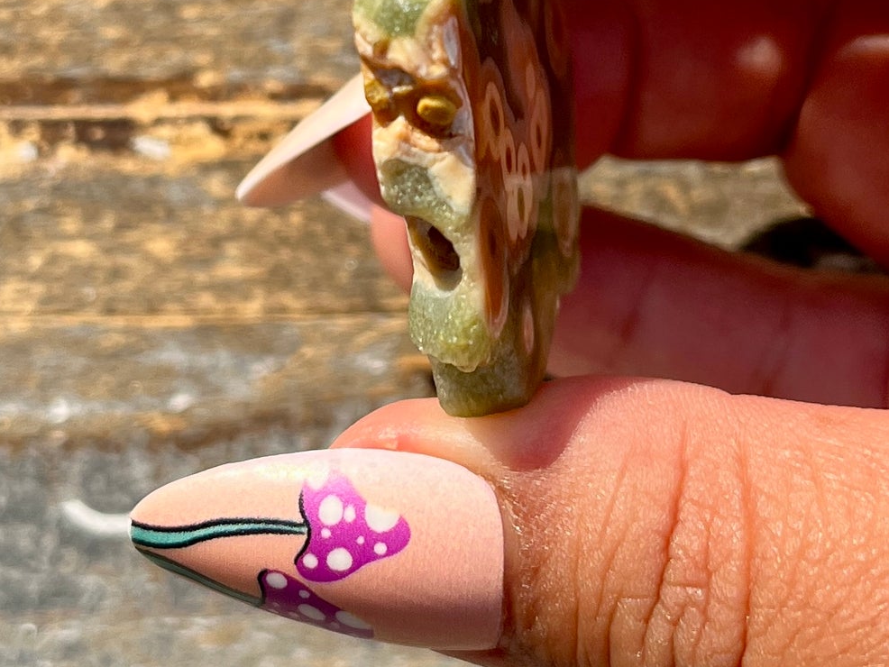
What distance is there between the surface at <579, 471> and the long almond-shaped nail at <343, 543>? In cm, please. I'd say 1.7 centimeters.
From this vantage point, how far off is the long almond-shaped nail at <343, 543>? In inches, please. Looks like 5.6 inches.
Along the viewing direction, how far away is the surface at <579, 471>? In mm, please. 143 millimeters, roughly.
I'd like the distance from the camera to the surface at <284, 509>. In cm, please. 14.4 centimeters from the camera.
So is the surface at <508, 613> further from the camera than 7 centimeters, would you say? yes
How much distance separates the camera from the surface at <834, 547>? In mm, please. Its depth is about 141 millimeters.
